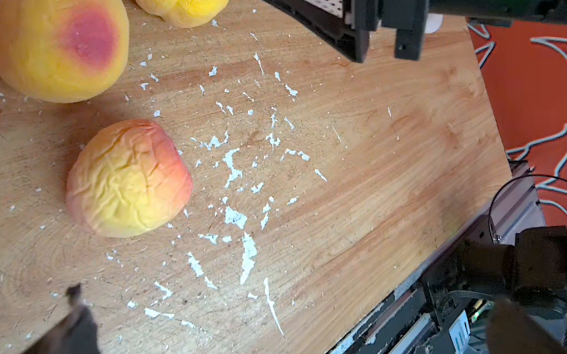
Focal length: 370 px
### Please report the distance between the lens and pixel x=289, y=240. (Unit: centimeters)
36.5

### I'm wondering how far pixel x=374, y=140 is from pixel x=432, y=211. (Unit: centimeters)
13.4

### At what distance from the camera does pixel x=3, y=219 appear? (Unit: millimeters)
233

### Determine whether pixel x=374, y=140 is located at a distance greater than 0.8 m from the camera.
No

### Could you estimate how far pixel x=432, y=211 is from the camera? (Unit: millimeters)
513

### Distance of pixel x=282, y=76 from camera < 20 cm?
No

